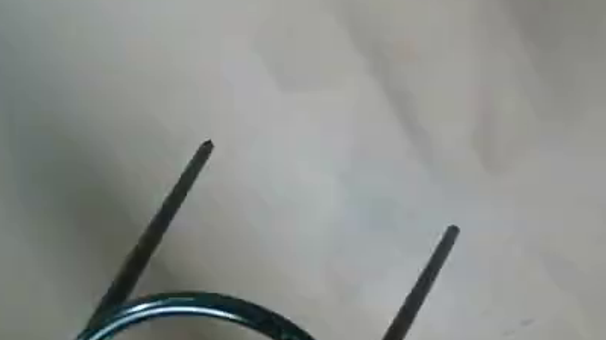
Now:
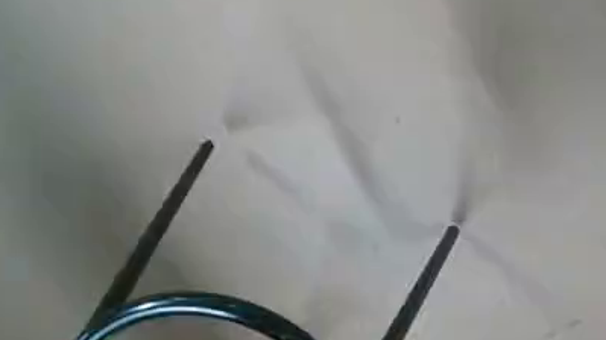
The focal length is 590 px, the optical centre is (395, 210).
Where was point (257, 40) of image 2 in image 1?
[238, 96]
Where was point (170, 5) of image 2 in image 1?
[165, 69]
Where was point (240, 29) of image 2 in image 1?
[224, 88]
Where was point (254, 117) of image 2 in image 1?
[239, 160]
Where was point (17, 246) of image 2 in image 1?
[44, 273]
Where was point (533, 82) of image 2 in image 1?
[468, 124]
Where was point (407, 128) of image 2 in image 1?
[366, 165]
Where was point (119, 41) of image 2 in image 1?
[124, 100]
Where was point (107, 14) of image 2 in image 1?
[113, 78]
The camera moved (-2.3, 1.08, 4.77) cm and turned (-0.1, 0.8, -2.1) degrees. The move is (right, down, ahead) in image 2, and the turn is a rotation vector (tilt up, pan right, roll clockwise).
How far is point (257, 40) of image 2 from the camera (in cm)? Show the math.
Match in image 1: (238, 96)
Lens distortion: small
With the camera's turn undone = (238, 96) rotated by (0.1, -0.8, 2.1) degrees = (233, 89)
Parallax in y = 89 - 40 = 49 px
Pixels from centre = 89 - 210 = -121 px
Depth = (focal length × move down - pixels from centre × move ahead) / parallax = (590 × 1.08 - (-121) × 4.77) / 49 = (637.2 - (-577.17)) / 49 = 1214.37 / 49 = 24.8 cm
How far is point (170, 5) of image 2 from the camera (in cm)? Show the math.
Match in image 1: (165, 69)
Lens distortion: small
With the camera's turn undone = (165, 69) rotated by (0.1, -0.8, 2.1) degrees = (161, 59)
Parallax in y = 59 - 5 = 54 px
Pixels from centre = 59 - 210 = -151 px
Depth = (focal length × move down - pixels from centre × move ahead) / parallax = (590 × 1.08 - (-151) × 4.77) / 54 = (637.2 - (-720.27)) / 54 = 1357.47 / 54 = 25.1 cm
